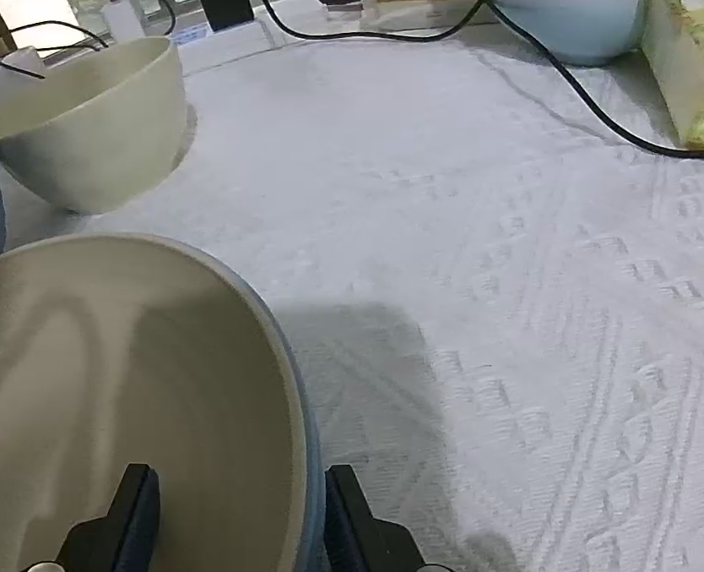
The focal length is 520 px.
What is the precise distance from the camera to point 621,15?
23.8 centimetres

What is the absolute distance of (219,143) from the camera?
28.4 centimetres

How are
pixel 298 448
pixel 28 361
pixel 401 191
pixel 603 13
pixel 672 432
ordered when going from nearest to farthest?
1. pixel 298 448
2. pixel 672 432
3. pixel 28 361
4. pixel 401 191
5. pixel 603 13

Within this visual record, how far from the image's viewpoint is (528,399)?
0.456 ft

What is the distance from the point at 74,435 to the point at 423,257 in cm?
13.3

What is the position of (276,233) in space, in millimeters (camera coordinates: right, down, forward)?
(-30, -22, 211)

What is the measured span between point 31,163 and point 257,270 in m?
0.132

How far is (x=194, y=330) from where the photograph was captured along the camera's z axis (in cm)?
14.0

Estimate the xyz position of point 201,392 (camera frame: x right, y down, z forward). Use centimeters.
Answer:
(-4.0, 2.8, 13.3)

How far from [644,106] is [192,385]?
10.48 inches

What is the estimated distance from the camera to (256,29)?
15.21 inches

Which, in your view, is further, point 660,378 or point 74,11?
point 74,11

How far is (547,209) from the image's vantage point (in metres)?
0.195

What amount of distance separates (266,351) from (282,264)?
81 mm

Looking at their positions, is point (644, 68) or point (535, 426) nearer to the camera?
point (535, 426)

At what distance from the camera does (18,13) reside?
1577mm

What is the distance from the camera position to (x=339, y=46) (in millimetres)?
368

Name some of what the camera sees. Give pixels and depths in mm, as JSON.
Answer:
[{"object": "cream bowl", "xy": [94, 120], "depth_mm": 209}, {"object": "white tablecloth", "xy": [542, 297], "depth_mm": 165}]
